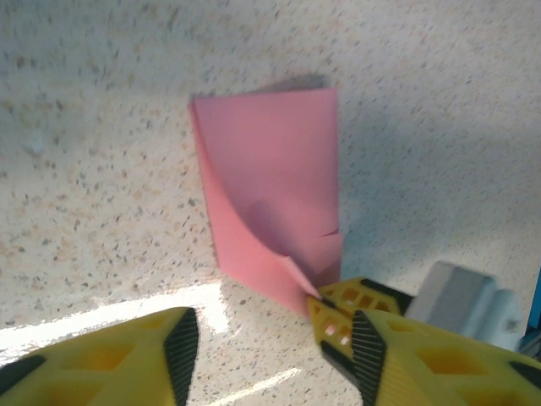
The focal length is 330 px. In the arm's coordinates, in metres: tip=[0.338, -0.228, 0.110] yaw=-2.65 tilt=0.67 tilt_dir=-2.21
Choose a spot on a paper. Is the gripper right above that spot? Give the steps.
Paper: pixel (267, 154)
Going straight down, the gripper lands at: (166, 236)
Error right in the picture ≈ 0.062 m
Error up in the picture ≈ 0.041 m
Picture right, in the arm's axes = (cos(yaw), sin(yaw)) = (cos(-2.65), sin(-2.65)) = (-0.882, -0.472)
Picture up, in the arm's axes = (-sin(yaw), cos(yaw)) = (0.472, -0.882)
Move = error right × picture right + error up × picture up = 0.062 × (-0.882, -0.472) + 0.041 × (0.472, -0.882) = (-0.035, -0.065) m
New position = tip + move = (0.338, -0.228) + (-0.035, -0.065) = (0.303, -0.293) m
Distance to move = √((-0.035)² + (-0.065)²) = 0.074 m
Lined up (within 0.02 m)? 0.074 ≥ 0.02, so no
